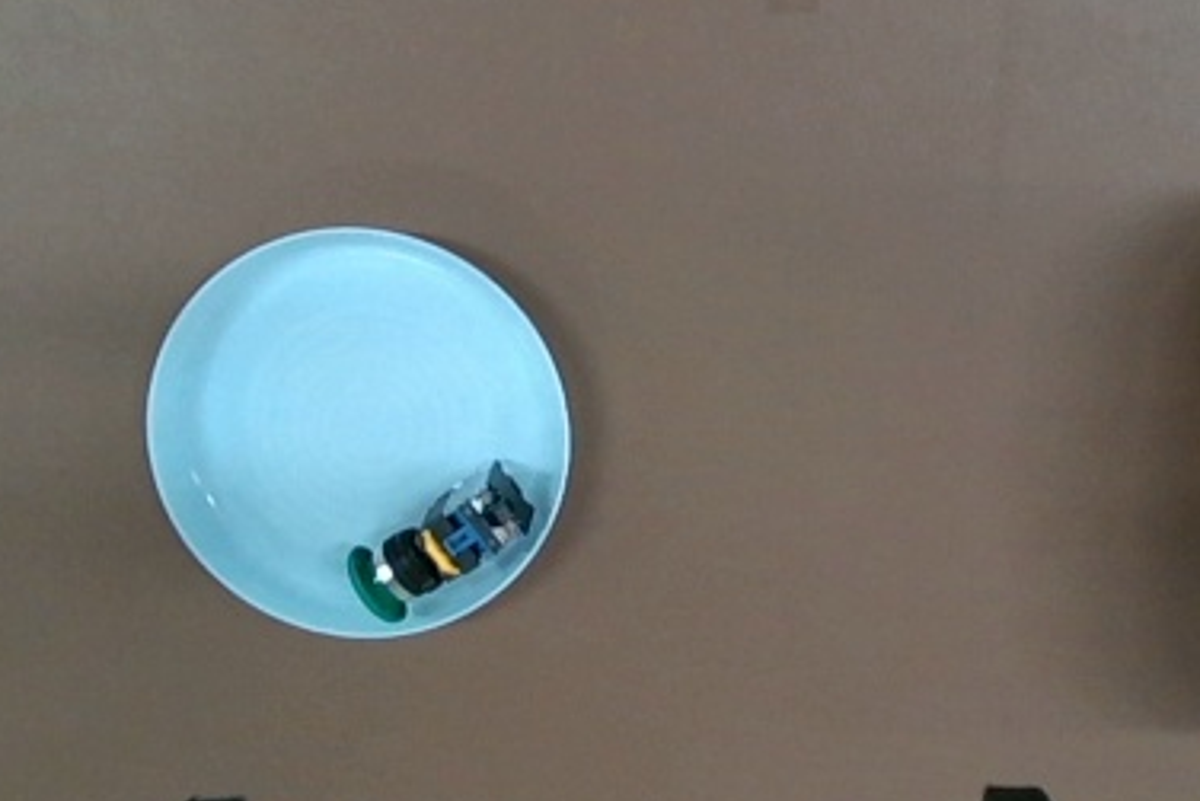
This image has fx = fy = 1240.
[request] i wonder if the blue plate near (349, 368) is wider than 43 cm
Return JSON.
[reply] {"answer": false}
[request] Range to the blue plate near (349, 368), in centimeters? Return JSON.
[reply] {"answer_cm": 55.3}
